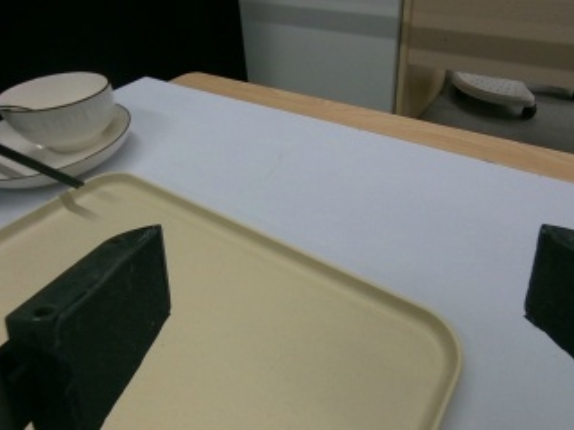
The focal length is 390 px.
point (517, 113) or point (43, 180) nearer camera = Point (43, 180)
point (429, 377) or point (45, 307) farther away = Point (429, 377)
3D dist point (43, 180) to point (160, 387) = 265 millimeters
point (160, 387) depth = 236 millimeters
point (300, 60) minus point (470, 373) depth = 1367 millimeters
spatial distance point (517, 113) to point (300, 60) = 976 millimeters
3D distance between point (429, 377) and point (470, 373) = 25 millimeters
